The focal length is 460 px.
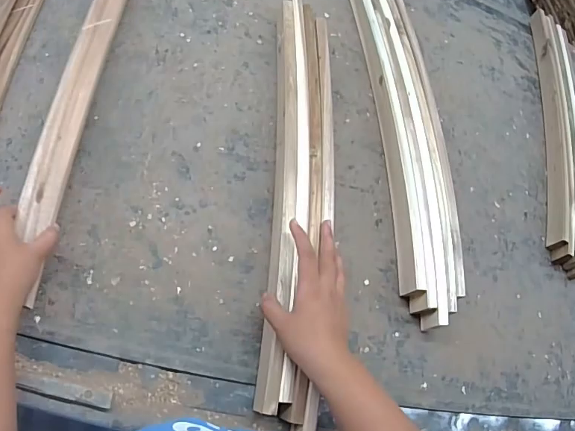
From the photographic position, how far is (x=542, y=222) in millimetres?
740

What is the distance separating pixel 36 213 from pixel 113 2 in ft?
1.21

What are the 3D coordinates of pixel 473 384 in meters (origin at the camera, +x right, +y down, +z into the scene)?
(0.287, 0.226, 0.600)

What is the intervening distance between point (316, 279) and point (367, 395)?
0.431 ft

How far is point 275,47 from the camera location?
696 millimetres

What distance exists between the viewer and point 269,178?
1.998 ft

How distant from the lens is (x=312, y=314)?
0.47 m

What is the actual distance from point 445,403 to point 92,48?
69.5 centimetres

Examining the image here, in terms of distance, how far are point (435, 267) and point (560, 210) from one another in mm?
337

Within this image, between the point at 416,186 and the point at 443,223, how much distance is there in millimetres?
62

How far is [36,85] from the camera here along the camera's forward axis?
0.58m

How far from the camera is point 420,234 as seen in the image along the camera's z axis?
0.59 meters

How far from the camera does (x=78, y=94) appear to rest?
0.54 m

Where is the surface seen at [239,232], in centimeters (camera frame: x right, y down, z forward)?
(-6.1, 2.1, 57.2)

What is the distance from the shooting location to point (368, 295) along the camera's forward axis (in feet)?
1.95

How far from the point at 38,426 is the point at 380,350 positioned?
3.546 feet

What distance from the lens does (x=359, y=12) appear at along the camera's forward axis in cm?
74.9

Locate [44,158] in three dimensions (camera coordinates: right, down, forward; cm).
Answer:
(-28.8, -7.4, 49.5)
